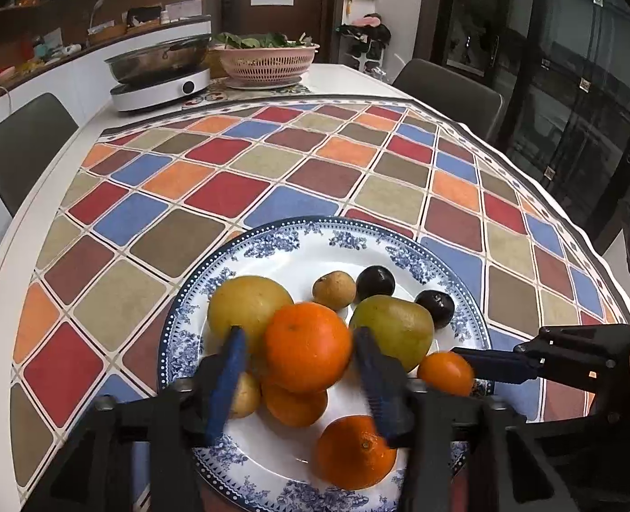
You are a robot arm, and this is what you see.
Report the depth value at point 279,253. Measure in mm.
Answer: 207 millimetres
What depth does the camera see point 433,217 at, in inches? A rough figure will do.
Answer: 11 inches
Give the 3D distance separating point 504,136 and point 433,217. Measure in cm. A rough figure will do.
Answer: 134 centimetres
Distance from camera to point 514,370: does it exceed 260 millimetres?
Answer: no
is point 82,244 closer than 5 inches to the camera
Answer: no
